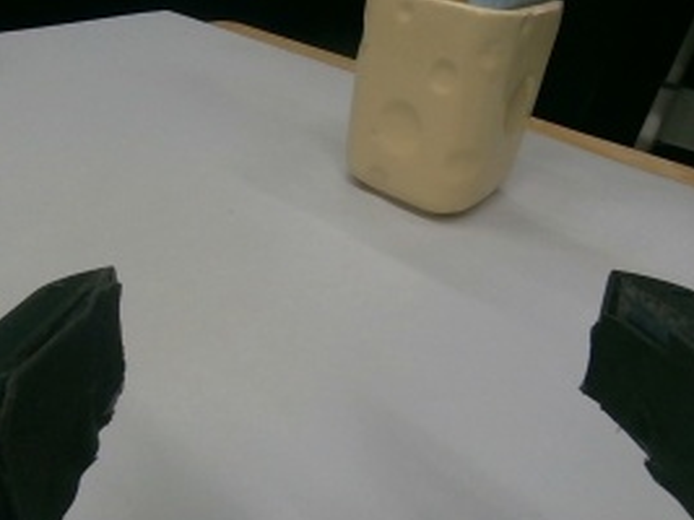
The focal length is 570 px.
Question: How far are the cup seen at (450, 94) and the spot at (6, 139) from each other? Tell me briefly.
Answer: Roughly 27.5 cm.

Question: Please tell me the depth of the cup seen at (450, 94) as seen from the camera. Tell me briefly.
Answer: Looks like 28.0 cm.

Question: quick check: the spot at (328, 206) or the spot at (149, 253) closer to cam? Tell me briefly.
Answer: Should be the spot at (149, 253).

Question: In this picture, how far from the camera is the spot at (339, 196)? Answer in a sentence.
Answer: The depth is 33.2 cm.

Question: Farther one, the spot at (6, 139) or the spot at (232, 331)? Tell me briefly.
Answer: Farther: the spot at (6, 139)

